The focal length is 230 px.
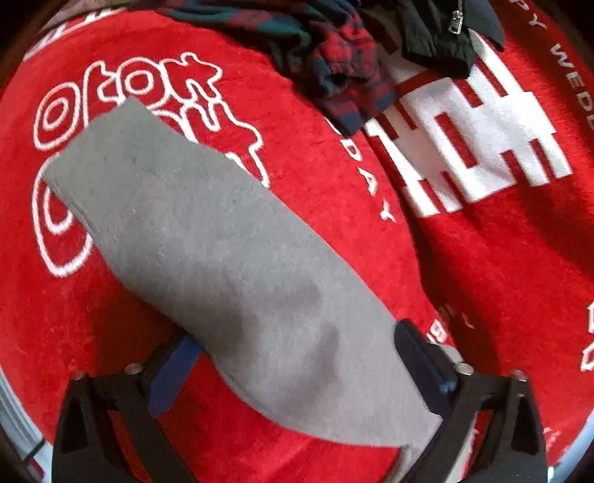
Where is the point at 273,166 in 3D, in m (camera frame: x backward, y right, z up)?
(-0.176, -0.019, 0.069)

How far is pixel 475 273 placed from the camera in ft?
0.88

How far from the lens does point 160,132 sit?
0.378 ft

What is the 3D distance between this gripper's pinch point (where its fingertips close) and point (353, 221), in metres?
0.13

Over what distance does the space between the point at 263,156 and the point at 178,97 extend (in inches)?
3.52

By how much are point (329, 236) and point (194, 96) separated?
169 mm

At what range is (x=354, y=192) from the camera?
9.17 inches

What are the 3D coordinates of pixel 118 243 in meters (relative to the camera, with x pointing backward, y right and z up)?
(-0.095, -0.095, 0.005)

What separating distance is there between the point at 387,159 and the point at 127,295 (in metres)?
0.31

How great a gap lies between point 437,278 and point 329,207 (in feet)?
0.73

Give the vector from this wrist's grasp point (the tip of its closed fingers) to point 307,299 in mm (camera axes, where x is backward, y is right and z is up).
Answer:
(-1, 6, 7)

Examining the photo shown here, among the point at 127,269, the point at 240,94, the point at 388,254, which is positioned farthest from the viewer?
the point at 388,254

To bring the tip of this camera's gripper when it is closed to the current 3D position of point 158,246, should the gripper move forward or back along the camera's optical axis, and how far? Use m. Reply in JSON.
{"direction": "back", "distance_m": 0.026}

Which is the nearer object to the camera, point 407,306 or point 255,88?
point 255,88

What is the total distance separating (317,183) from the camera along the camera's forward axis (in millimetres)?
203

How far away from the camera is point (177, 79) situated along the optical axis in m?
0.13

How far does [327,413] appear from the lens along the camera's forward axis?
0.12 meters

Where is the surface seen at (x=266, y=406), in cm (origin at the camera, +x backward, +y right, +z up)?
(-11.2, -1.8, -9.0)

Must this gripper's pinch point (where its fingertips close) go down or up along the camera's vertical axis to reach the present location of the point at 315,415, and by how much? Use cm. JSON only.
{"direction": "down", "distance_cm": 6.8}

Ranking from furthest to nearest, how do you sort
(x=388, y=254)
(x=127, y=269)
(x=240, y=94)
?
(x=388, y=254) > (x=240, y=94) > (x=127, y=269)

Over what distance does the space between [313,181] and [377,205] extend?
3.77 inches

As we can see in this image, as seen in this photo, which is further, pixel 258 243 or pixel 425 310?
pixel 425 310

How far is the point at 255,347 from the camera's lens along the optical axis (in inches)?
4.53

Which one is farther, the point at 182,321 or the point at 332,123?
the point at 332,123

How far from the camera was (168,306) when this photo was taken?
104 mm

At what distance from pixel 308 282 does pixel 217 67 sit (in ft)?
0.69

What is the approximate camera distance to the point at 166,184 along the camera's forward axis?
112 mm
